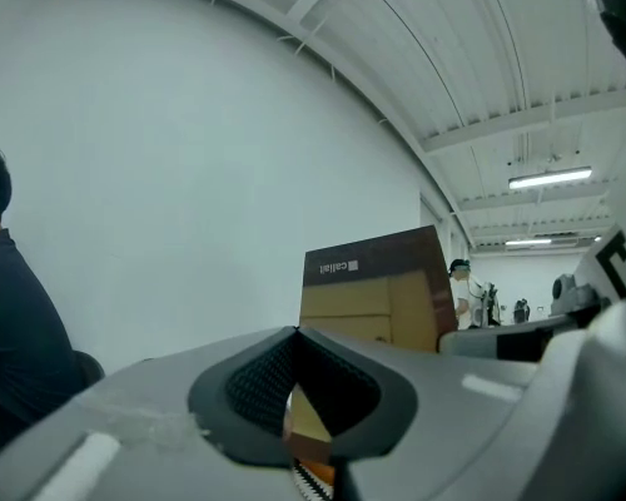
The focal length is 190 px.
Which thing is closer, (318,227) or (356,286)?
(356,286)

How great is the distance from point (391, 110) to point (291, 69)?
1.003 m

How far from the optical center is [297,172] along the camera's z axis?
99.1 centimetres

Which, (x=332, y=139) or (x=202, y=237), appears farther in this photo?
(x=332, y=139)

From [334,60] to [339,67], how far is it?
66 mm

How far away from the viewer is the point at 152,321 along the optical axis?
547mm

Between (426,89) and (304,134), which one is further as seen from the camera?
(426,89)

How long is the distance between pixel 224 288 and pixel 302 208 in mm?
569

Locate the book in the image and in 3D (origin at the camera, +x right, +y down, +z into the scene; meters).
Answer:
(378, 294), at (0.068, 0.047, 0.195)

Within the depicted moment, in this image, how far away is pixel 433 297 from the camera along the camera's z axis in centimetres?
16.7

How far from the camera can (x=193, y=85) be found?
0.595m

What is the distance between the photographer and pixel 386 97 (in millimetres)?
1453

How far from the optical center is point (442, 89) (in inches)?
47.72

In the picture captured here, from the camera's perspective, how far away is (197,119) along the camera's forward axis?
24.87 inches

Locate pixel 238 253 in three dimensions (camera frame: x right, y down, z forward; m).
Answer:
(-0.321, 0.018, 0.783)

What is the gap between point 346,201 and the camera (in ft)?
4.095

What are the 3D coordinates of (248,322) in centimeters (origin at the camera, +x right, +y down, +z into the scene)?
(-28.2, 32.9, 80.4)

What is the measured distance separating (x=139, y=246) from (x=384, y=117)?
2.155 m
